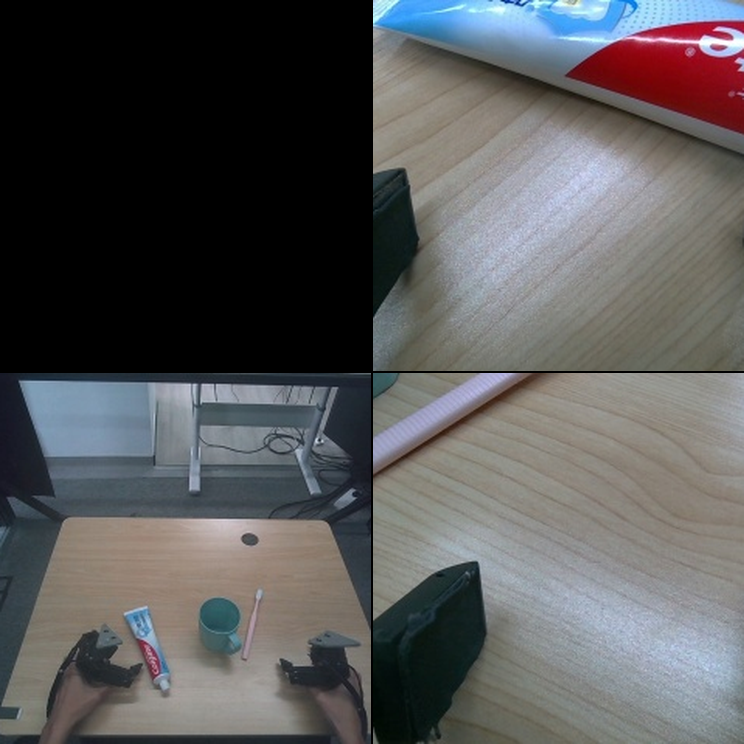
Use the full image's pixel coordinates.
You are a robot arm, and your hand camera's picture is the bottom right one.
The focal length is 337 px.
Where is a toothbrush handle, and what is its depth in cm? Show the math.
Location: (415, 426)
Edges: (418, 412), (434, 436)
Span in the image = √((434 - 418)² + (436 - 412)²) = 29 px
True span ≈ 1.1 cm
Distance from the camera = focal length × true span / span in the image = 337 × 1.1 / 29 = 12.8 cm
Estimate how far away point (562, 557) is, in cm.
11.2
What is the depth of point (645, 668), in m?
0.096
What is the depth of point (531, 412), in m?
0.144
